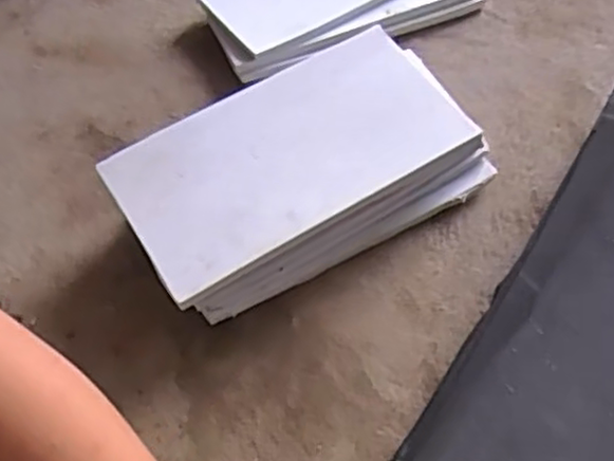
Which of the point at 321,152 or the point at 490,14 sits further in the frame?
the point at 490,14

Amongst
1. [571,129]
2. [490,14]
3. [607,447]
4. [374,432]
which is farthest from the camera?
[490,14]

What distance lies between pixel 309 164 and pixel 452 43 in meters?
0.271

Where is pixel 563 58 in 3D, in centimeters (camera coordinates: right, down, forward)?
(26.3, -17.7, 75.2)

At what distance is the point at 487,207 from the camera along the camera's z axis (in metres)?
0.655

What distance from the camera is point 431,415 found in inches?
19.85

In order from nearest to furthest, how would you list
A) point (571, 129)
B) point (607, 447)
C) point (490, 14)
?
point (607, 447), point (571, 129), point (490, 14)

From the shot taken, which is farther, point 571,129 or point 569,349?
point 571,129

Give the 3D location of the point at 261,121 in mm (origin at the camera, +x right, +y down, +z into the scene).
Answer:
(-39, -93, 616)

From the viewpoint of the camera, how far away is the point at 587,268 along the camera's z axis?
0.550 m

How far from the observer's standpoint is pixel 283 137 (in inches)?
23.90

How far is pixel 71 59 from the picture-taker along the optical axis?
0.762 metres

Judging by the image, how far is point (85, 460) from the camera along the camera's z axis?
26.5cm

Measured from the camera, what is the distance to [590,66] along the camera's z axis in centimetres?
73.8

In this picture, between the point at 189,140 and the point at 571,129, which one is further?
the point at 571,129

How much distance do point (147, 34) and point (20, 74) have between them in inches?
5.51

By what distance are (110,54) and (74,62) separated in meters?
0.039

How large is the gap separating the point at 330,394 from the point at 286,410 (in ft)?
0.121

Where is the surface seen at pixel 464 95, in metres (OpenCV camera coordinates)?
(0.155, -0.134, 0.722)

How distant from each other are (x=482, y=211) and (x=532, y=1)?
29.0cm

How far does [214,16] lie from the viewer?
0.762 metres

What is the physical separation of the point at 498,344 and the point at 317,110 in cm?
23.8

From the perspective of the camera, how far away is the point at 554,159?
678 millimetres
